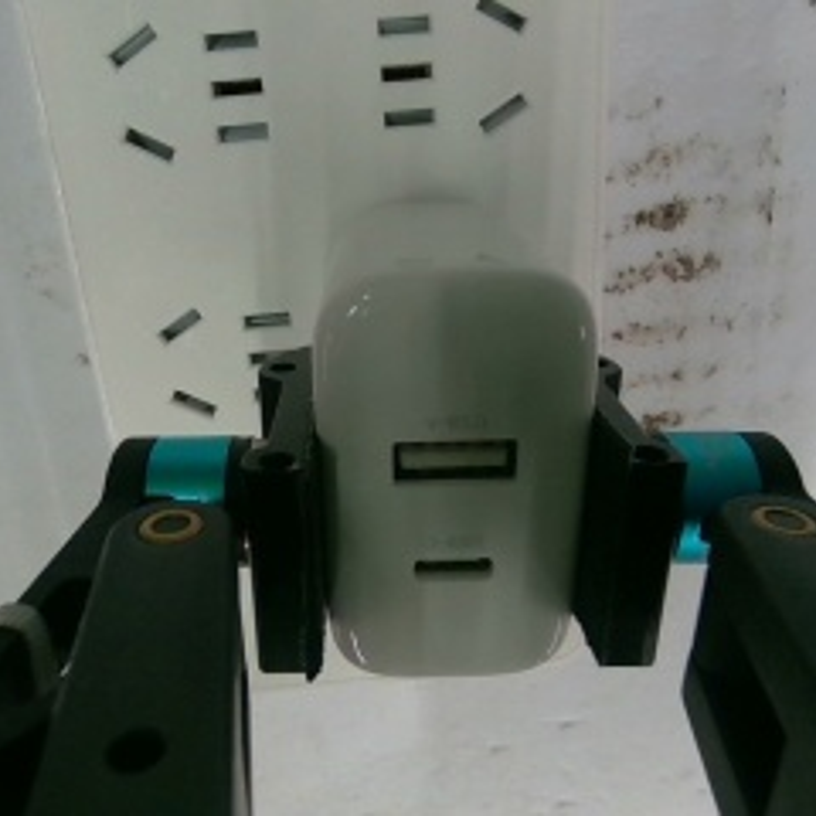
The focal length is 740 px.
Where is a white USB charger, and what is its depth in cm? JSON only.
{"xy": [453, 511], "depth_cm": 9.0}
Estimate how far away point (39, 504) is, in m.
0.16
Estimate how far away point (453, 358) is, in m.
0.08
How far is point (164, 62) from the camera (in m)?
0.11
